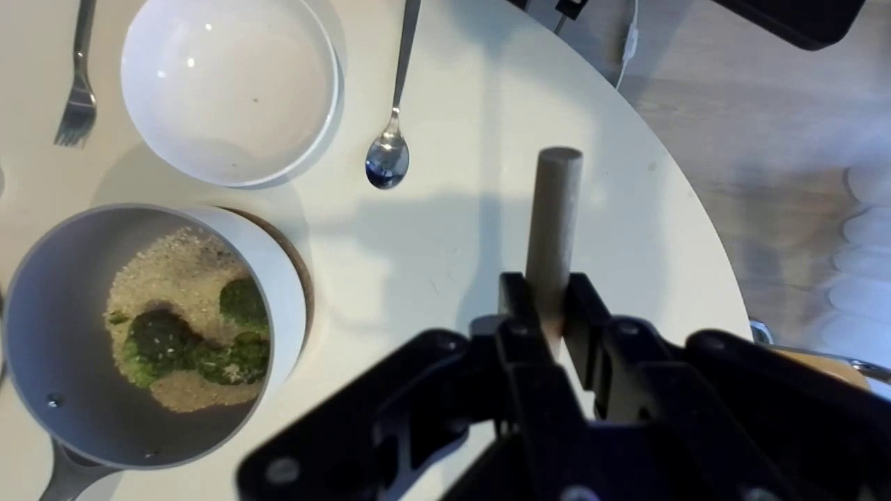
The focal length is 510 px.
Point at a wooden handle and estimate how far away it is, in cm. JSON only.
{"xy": [558, 172], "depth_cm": 14.4}
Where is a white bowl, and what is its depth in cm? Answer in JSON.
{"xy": [230, 77], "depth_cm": 46.0}
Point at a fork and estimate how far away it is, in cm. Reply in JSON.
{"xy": [79, 117], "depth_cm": 47.1}
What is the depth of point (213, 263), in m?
0.46
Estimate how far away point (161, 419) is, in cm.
44.0
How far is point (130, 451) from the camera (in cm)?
39.1
